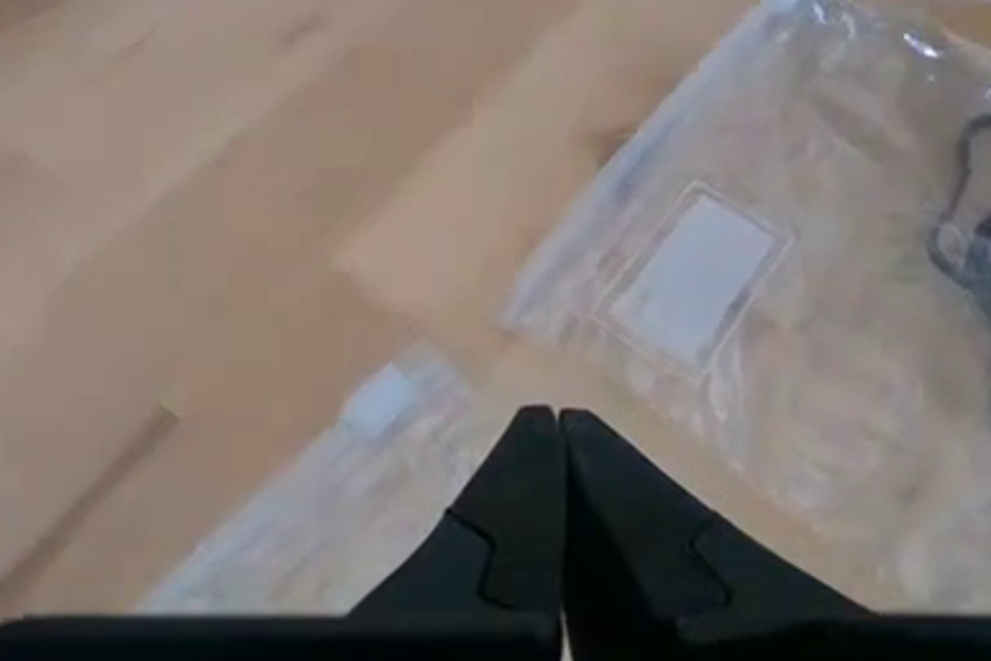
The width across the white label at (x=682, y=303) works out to 23 mm.
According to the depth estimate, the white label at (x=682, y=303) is 190 mm from the camera.
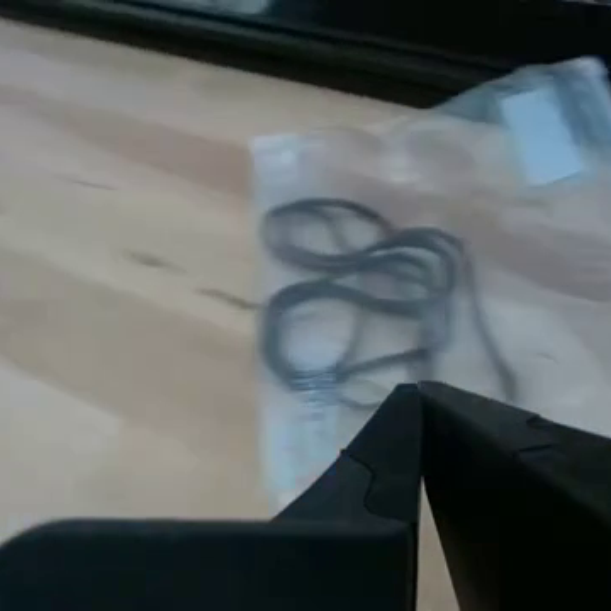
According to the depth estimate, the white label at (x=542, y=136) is 219 mm from the camera.
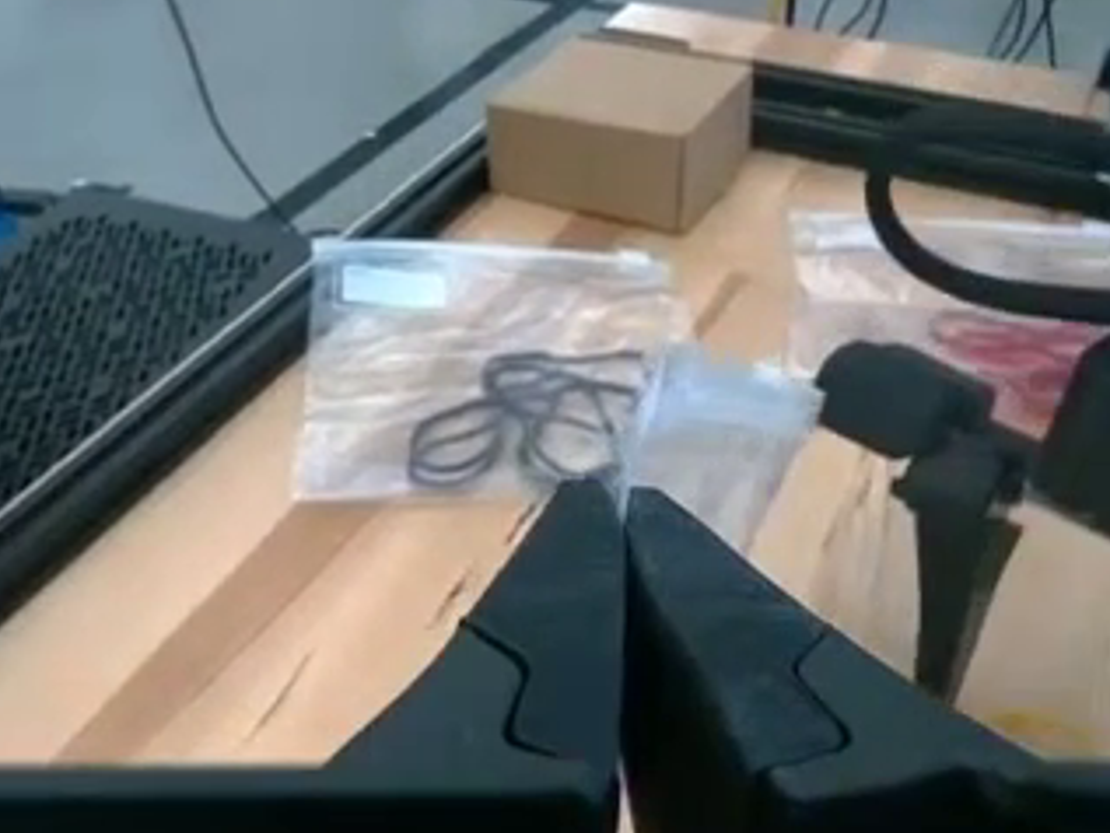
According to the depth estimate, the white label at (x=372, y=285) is 495 mm from the camera.
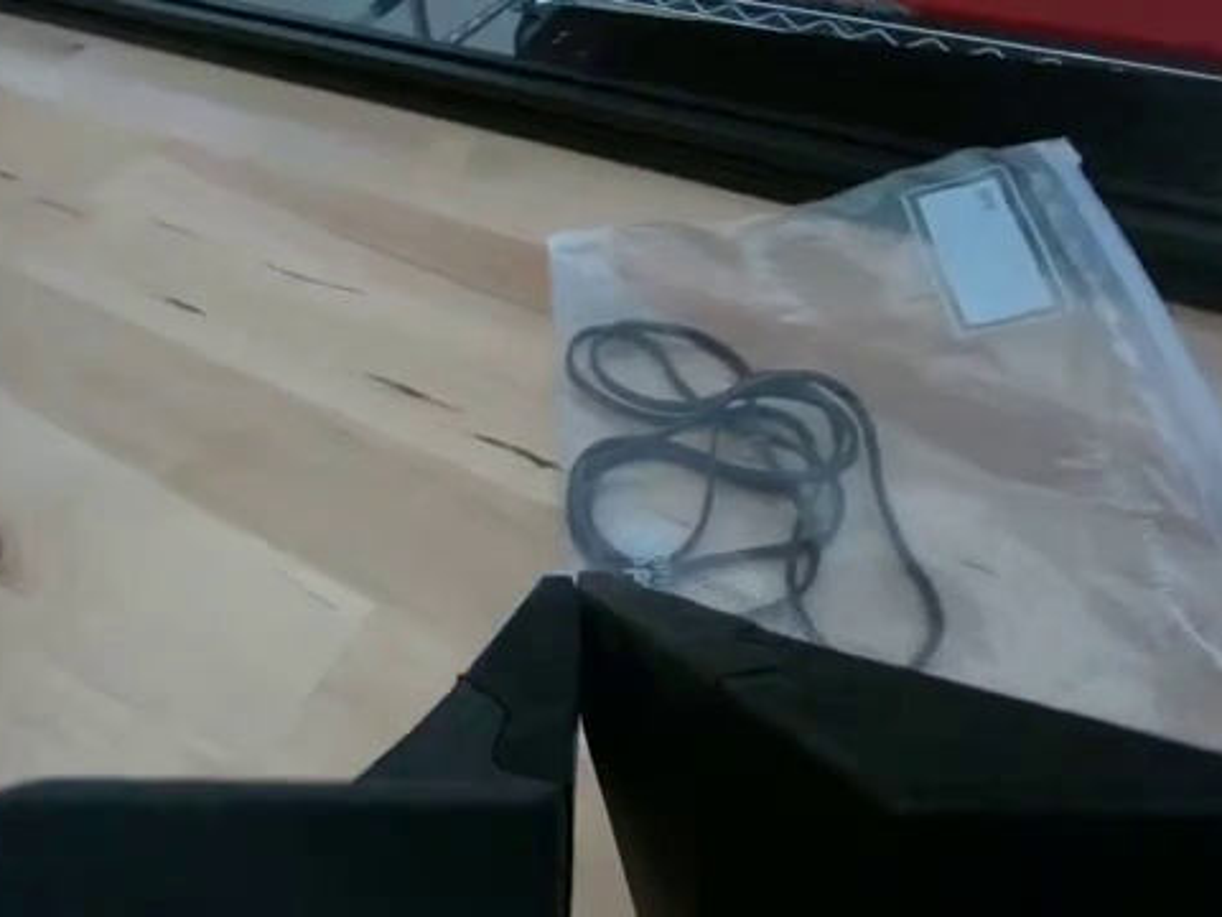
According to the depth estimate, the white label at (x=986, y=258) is 221 mm from the camera.
